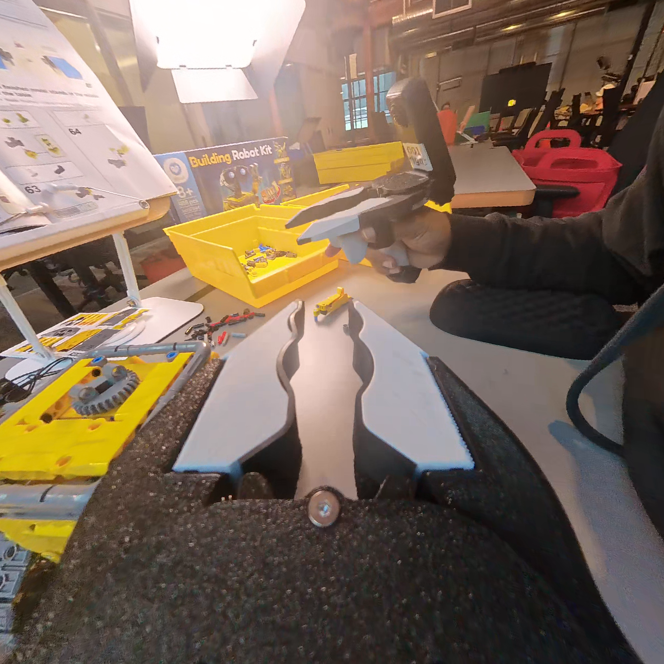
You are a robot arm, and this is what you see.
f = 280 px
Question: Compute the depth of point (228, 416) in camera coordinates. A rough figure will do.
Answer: 7 cm

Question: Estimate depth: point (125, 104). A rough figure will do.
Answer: 52 cm

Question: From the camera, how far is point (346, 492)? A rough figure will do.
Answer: 20 cm

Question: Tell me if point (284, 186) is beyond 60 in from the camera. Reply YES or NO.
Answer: NO

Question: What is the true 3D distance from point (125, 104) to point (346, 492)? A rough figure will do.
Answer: 75 cm

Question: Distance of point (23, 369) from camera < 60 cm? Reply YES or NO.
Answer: YES

